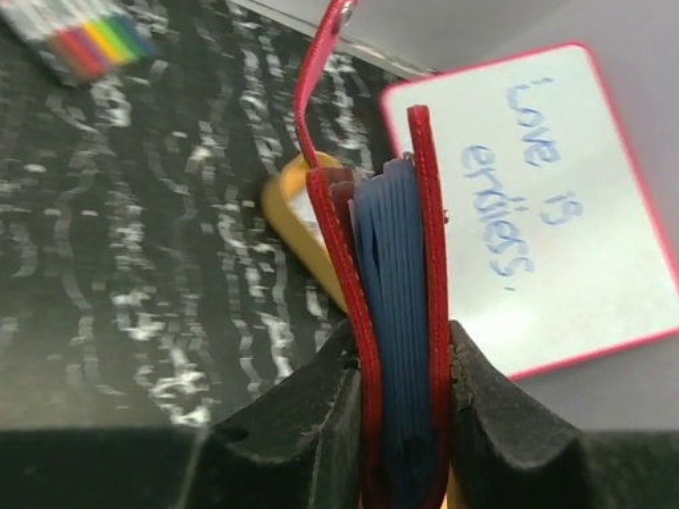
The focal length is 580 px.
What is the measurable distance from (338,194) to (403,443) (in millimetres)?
51

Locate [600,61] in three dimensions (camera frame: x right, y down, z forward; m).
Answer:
(0.366, -0.272, 0.767)

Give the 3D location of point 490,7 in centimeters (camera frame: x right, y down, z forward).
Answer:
(21.5, -35.2, 79.7)

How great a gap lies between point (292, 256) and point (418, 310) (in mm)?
503

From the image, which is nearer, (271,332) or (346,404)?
(346,404)

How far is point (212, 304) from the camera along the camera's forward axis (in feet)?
1.741

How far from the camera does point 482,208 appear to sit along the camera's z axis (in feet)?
2.396

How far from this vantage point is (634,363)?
2.330 ft

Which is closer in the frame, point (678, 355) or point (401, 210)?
point (401, 210)

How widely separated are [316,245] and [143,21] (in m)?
0.275

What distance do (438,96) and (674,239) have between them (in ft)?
1.195

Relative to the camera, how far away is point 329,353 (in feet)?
0.384

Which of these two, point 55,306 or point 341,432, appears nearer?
point 341,432

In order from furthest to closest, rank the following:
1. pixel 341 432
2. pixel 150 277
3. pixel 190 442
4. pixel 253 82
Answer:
pixel 253 82 → pixel 150 277 → pixel 341 432 → pixel 190 442

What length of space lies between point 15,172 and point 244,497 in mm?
479

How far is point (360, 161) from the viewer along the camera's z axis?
0.746 meters

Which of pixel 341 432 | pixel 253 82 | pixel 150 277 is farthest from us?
pixel 253 82

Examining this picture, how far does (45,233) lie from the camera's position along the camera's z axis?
1.501 feet

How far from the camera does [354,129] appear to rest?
76.0 centimetres

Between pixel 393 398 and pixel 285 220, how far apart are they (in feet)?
1.576

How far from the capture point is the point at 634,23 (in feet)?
2.406

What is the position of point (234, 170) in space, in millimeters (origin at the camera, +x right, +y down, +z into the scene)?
(-104, -85, 600)

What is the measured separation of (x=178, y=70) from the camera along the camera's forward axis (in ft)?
1.958
